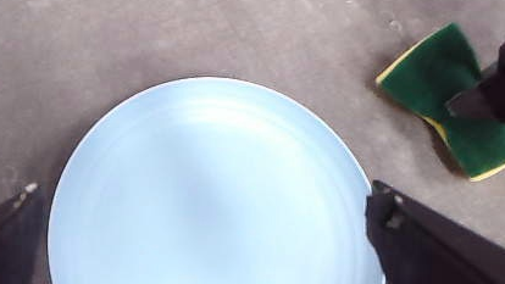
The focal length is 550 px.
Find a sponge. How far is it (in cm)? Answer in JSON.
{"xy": [439, 67], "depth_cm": 41.4}
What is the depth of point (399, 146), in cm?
41.0
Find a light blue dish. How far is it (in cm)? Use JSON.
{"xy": [212, 259], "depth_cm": 34.2}
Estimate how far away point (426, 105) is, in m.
0.410
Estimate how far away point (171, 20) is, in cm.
43.0
